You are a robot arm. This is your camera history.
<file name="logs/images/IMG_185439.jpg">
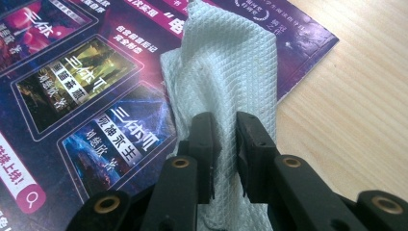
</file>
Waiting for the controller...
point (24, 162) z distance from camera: 104 mm
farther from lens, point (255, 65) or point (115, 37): point (115, 37)
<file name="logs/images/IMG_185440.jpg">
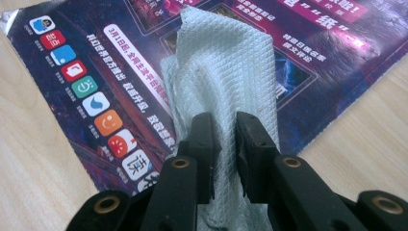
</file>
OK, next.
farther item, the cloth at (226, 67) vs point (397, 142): point (397, 142)
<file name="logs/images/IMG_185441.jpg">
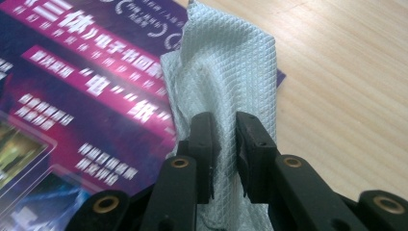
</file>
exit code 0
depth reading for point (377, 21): 174 mm
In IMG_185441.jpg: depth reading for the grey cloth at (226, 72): 102 mm
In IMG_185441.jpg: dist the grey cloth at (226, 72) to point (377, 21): 163 mm
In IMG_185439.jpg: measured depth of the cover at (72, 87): 121 mm
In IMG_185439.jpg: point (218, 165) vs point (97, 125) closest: point (218, 165)
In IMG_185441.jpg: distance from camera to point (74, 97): 118 mm
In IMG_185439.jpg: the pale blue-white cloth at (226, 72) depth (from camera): 101 mm
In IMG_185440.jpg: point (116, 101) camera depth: 123 mm
